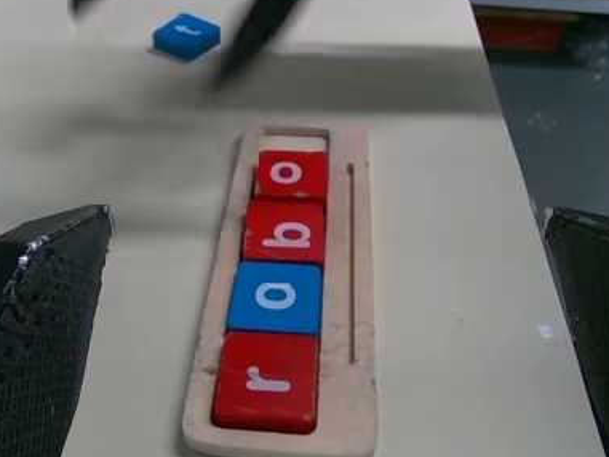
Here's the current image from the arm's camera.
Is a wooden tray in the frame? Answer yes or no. Yes
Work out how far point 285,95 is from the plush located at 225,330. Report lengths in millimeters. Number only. Not in frame
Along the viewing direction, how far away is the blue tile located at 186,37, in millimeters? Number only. 363
